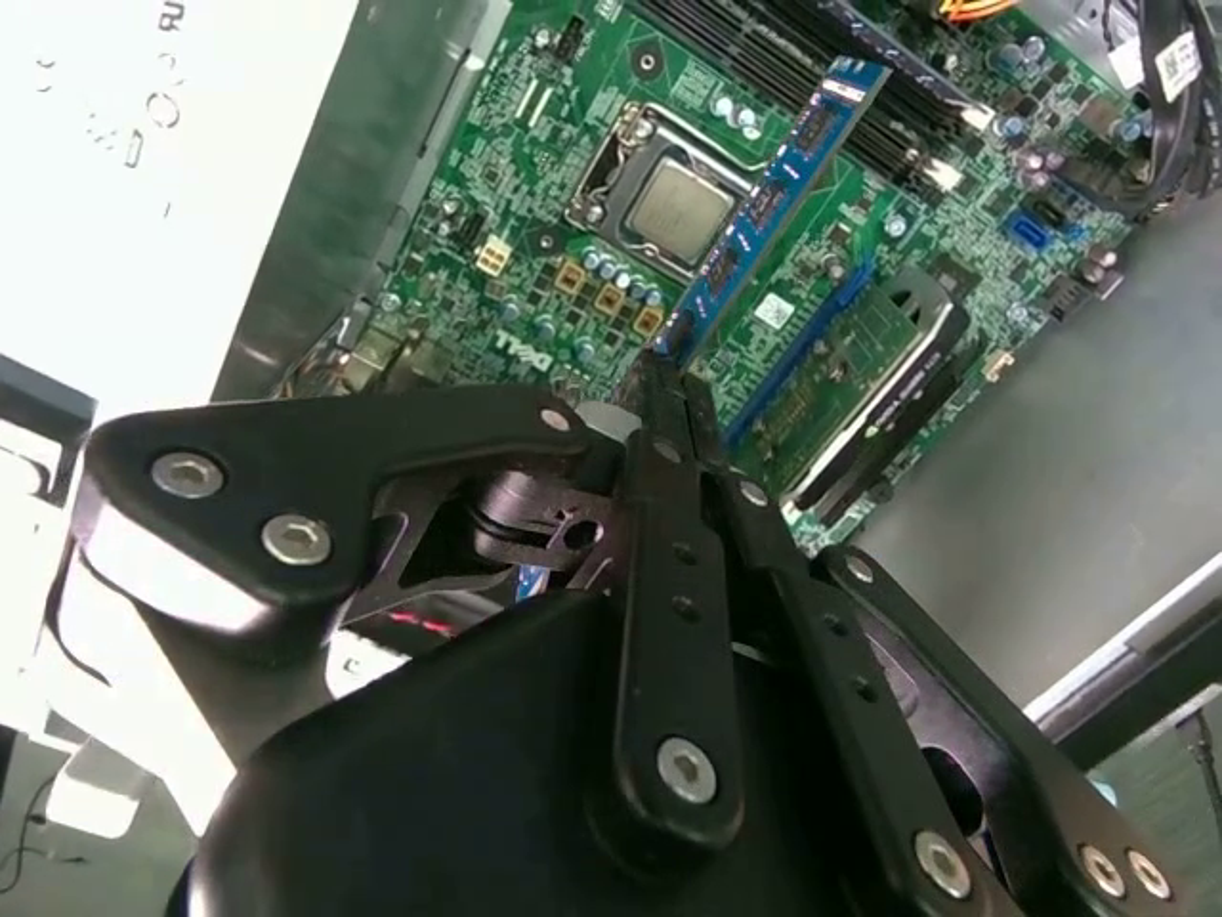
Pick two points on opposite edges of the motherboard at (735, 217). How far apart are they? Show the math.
Real size ≈ 25.1 cm
Edges: (459, 123), (1046, 324)
Apparent size = √((1046 − 459)² + (324 − 123)²) = 620 px
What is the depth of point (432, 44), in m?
0.216
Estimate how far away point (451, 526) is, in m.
0.113
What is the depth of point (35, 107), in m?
0.149
